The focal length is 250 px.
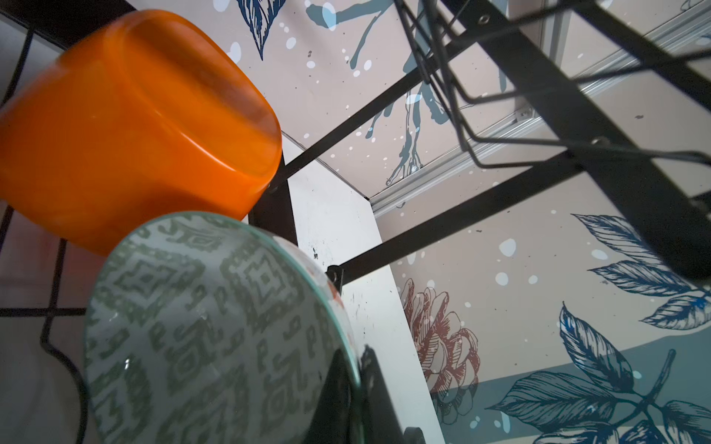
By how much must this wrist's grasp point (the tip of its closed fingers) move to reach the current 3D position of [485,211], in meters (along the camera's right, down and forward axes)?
(0.068, -0.054, 0.033)

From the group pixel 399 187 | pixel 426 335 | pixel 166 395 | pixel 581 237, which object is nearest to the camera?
pixel 166 395

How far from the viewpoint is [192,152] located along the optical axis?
0.348 ft

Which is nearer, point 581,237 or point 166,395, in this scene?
point 166,395

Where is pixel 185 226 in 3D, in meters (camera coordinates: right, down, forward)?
(-0.064, 0.003, 0.095)

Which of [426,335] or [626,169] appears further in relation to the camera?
[426,335]

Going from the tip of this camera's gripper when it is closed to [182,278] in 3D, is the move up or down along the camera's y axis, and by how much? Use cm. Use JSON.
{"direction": "up", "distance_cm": 2.4}

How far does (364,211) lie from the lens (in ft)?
1.85

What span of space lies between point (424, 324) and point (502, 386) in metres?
0.17

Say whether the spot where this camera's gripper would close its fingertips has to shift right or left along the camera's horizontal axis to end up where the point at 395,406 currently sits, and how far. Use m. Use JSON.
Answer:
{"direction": "right", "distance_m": 0.058}

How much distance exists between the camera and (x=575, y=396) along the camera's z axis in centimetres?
40.4

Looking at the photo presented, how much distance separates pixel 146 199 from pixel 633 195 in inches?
7.82

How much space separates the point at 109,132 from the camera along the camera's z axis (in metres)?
0.10

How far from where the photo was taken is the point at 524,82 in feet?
0.41

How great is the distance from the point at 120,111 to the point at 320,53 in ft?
1.06

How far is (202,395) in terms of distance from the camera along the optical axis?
123 millimetres

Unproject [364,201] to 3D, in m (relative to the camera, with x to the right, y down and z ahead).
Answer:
(0.027, -0.037, 0.601)

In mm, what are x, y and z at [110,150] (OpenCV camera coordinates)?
(-97, -25, 100)

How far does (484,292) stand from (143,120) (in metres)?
0.57

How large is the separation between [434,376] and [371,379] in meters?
0.54

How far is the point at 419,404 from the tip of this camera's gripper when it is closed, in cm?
39.2

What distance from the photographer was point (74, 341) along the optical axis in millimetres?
107

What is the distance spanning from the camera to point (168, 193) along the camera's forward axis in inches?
4.42

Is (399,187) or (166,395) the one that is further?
(399,187)

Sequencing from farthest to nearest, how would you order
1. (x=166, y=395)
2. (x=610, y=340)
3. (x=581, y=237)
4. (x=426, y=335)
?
1. (x=426, y=335)
2. (x=581, y=237)
3. (x=610, y=340)
4. (x=166, y=395)

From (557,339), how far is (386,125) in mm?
474

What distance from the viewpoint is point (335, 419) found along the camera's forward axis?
0.06 meters
